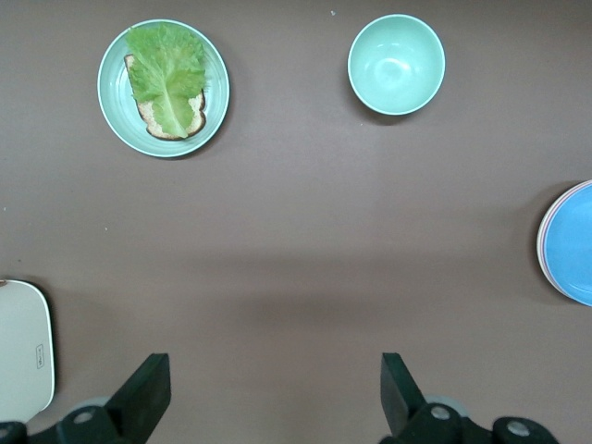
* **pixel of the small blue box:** not in the image
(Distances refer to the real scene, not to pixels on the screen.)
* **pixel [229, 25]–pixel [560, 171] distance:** 22.0 inches
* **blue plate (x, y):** [568, 246]
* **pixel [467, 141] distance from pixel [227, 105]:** 14.8 inches
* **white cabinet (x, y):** no white cabinet visible
